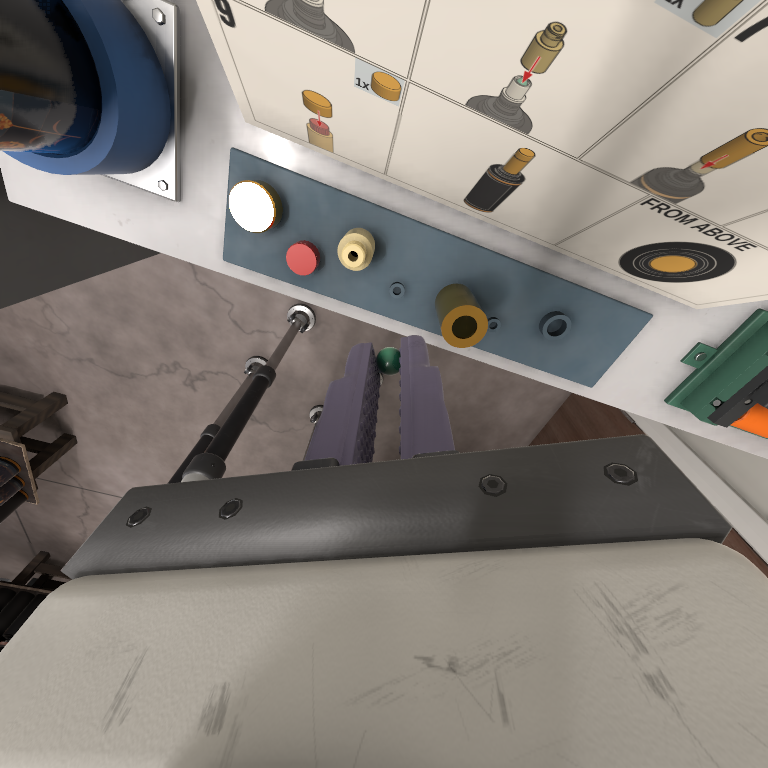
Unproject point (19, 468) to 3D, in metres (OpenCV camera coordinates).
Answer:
(-1.387, 0.322, 1.245)

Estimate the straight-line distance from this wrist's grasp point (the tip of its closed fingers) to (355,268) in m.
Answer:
0.146

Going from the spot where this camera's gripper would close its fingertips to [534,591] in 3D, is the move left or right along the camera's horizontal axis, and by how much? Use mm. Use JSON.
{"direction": "right", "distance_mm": 17}

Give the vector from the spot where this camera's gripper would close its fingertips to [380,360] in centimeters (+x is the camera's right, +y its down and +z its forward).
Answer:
(-0.4, 0.2, -0.8)

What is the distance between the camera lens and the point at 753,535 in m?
0.639

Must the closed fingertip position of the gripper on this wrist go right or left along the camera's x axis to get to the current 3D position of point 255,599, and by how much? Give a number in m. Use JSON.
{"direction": "left", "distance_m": 0.022}

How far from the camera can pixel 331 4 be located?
142 millimetres

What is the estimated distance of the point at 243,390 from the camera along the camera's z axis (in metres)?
1.102

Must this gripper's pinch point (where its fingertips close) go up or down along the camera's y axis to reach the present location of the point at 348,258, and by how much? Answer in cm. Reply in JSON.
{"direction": "up", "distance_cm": 8.5}

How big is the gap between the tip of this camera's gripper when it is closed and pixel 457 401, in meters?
1.199

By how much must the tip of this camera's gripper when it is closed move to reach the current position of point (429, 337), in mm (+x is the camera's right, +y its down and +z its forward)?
(44, -36, 186)

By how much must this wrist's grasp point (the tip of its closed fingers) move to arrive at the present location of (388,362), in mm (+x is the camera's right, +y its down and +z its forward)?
(-1, 3, -9)

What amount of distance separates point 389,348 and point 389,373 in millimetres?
11

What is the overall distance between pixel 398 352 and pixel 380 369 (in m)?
0.011

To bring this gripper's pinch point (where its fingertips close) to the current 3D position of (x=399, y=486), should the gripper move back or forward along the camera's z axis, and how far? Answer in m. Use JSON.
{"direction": "back", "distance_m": 0.091}

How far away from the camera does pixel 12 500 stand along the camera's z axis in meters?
1.291

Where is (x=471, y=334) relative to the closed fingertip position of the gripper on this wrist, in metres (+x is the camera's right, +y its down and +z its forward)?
(0.069, -0.029, 0.117)

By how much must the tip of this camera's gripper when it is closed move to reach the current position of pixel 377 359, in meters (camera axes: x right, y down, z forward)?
(-0.006, 0.001, -0.006)

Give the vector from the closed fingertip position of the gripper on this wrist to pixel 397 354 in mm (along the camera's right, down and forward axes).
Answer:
(3, -1, -8)
